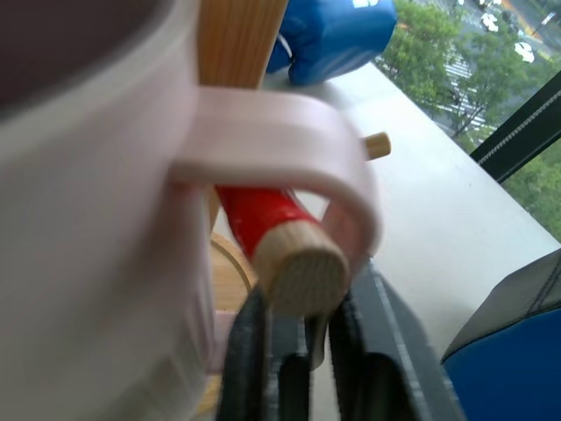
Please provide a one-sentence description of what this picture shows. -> A pale pink mug is seen very close up beside a red and wooden stick, with dark gripper parts below, blue objects on a white surface, and trees visible through a window.
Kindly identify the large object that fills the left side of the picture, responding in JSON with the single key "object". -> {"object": "pale pink mug"}
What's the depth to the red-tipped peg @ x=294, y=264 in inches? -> Around 2.1 inches.
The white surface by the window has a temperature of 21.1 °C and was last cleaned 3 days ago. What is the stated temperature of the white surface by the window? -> 21.1 °C
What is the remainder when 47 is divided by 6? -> The remainder is 5.
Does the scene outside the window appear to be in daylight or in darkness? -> In daylight.
